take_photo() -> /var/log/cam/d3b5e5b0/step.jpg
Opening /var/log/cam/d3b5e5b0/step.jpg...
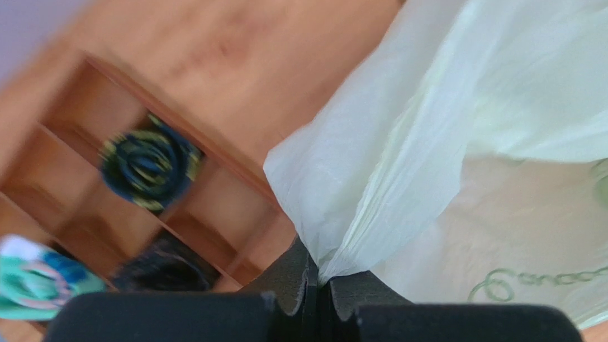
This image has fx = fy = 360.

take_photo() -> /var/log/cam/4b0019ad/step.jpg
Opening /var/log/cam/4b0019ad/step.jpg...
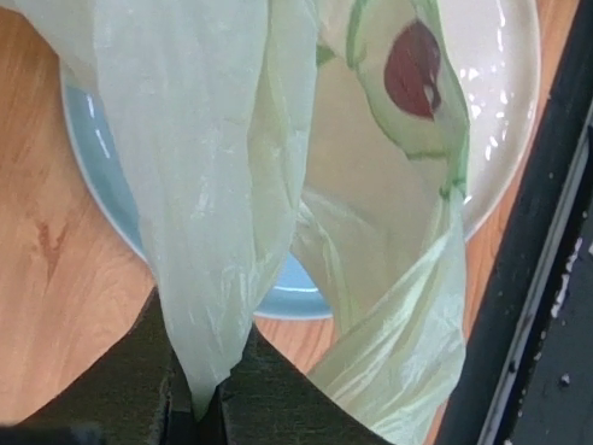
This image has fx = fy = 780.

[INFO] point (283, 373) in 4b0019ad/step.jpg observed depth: 9.9 centimeters.
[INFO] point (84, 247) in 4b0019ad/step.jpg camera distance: 31.6 centimeters.
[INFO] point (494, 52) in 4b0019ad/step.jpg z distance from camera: 35.7 centimeters.
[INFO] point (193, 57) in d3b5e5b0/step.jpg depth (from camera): 42.0 centimeters.
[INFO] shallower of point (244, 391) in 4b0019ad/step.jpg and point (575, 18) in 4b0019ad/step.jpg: Point (244, 391) in 4b0019ad/step.jpg.
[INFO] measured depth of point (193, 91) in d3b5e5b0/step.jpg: 41.9 centimeters.
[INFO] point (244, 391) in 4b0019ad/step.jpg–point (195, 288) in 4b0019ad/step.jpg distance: 1.4 centimeters.
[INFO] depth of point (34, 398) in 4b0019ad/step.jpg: 32.0 centimeters.
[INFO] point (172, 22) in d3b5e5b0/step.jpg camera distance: 42.4 centimeters.
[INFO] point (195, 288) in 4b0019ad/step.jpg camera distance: 9.7 centimeters.
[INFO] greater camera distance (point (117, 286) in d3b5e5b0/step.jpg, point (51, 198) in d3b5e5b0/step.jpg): Point (51, 198) in d3b5e5b0/step.jpg.
